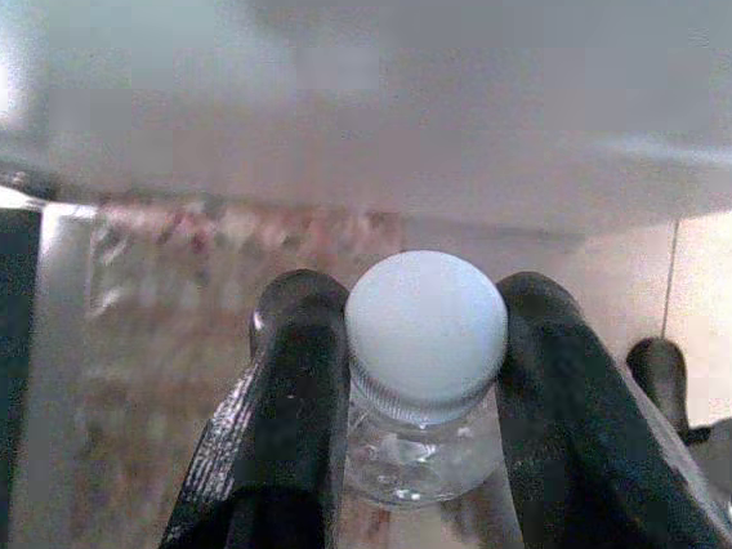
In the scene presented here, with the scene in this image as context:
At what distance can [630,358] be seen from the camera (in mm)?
630

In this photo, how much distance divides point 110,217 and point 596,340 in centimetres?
70.0

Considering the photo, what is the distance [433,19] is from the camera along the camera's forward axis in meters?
0.164

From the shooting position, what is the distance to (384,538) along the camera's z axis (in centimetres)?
65.4

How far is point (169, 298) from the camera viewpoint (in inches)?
26.33

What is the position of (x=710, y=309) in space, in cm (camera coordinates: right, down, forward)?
(42.4, 4.4, 62.8)

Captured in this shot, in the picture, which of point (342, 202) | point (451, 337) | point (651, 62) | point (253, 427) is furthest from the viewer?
point (342, 202)

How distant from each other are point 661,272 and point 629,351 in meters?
0.105

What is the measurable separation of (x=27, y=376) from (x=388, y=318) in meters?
0.752

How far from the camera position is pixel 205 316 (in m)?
0.666

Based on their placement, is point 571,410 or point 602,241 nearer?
point 571,410

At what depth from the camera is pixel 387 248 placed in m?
0.646

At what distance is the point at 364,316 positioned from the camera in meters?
0.084

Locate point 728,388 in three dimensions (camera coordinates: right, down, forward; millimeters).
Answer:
(445, 140, 626)

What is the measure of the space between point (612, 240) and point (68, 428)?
28.56 inches

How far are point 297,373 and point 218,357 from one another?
632mm

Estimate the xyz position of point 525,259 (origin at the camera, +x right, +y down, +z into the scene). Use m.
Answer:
(0.195, -0.018, 0.638)

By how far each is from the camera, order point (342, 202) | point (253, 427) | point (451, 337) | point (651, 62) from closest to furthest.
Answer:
point (253, 427) < point (451, 337) < point (651, 62) < point (342, 202)

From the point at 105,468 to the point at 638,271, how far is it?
2.351 feet

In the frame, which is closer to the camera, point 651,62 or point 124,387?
point 651,62

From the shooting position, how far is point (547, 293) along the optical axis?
8.5 centimetres

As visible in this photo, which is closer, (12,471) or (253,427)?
(253,427)

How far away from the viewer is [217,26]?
7.26 inches
